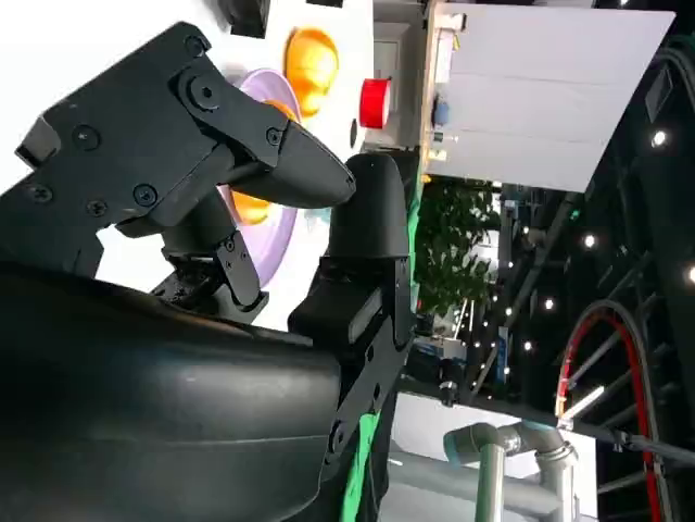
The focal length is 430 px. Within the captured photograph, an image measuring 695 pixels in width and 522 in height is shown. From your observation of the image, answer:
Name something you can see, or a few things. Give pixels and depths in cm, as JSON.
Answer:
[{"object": "table bread", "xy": [311, 56], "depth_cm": 44.2}, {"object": "plate", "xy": [272, 245], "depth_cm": 44.9}]

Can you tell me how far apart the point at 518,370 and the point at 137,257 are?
5854 millimetres

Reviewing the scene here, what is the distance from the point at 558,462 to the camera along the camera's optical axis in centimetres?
160.7

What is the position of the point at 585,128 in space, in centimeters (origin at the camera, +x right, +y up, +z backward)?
(129.0, 73.8, -228.9)

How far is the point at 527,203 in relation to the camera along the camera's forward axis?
16.021 ft

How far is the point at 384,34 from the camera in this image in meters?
2.087

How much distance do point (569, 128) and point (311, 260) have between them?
2184 mm

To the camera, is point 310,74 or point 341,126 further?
point 341,126

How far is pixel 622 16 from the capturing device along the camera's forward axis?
1859mm

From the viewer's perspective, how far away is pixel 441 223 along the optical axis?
4.194 metres

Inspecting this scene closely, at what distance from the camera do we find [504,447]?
4.782ft

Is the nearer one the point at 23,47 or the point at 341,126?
the point at 23,47

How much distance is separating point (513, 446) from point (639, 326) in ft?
9.671

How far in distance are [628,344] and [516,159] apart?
2.532 meters

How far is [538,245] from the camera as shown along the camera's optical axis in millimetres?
4994

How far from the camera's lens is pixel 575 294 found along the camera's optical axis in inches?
190.13

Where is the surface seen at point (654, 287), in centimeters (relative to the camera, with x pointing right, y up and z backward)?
(276.3, -20.7, -380.1)

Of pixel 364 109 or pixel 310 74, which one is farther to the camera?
pixel 364 109
